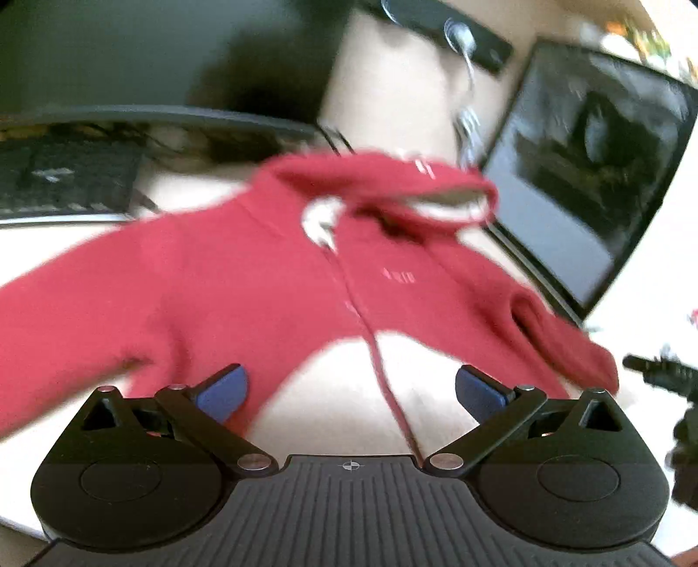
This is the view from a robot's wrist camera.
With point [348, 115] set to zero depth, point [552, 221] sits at -7.4 centimeters.
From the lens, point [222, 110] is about 29.2 centimeters away.
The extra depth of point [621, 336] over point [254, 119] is 8.1 centimeters.
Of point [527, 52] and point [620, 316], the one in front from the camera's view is point [620, 316].
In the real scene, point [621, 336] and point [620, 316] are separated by 3.5 centimeters, point to point.
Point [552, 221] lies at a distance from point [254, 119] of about 46.7 centimeters.
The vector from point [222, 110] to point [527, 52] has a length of 61.9 centimeters.
